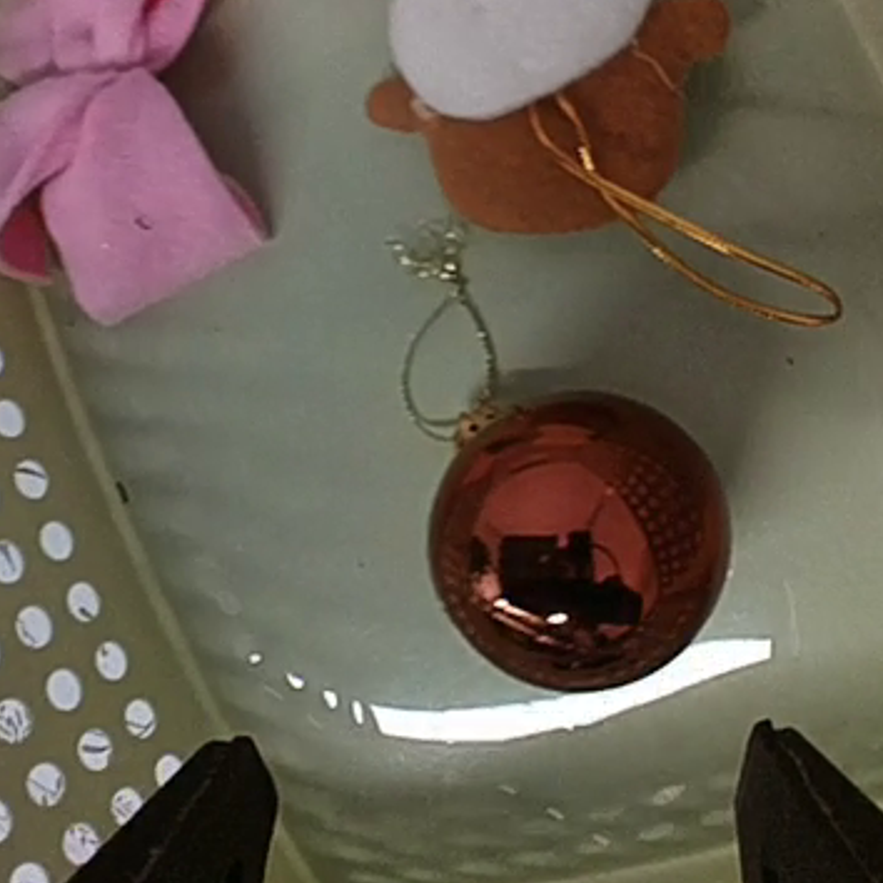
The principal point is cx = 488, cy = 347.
Q1. State the position of the red ball relative to the fingertips of the gripper as x, y, z values in mm, with the camera axes being x right, y down, z forward.
A1. (12, -25, 25)

Q2. Could you work out the 3D offset from the gripper's fingertips to the pink bow? Three numbers please, in mm, along the camera axes: x right, y down, z forward.
A2. (-78, -88, 56)

